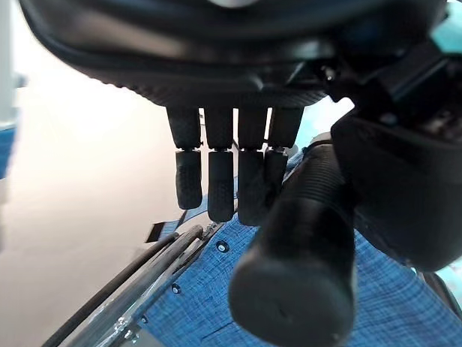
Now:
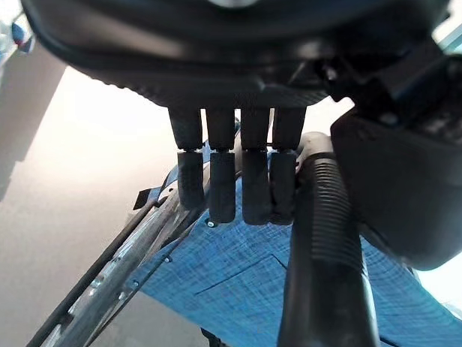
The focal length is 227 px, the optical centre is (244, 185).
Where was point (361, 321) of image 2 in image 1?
on the gripper
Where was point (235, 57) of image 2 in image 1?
on the gripper
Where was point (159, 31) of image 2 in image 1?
on the gripper
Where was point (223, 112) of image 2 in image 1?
on the gripper
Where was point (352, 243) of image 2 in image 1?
on the gripper
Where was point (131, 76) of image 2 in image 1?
on the gripper
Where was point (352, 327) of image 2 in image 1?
on the gripper
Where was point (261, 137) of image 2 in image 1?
on the gripper
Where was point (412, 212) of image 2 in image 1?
on the gripper
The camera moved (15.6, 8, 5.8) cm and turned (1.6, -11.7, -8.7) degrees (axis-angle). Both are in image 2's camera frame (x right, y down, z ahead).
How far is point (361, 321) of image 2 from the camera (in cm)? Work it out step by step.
Match in image 1: it moves with the camera, so can't triangulate
Depth by eye ~ 5.4 cm
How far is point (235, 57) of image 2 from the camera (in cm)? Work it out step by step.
Match in image 1: it moves with the camera, so can't triangulate
Depth by eye ~ 5.9 cm
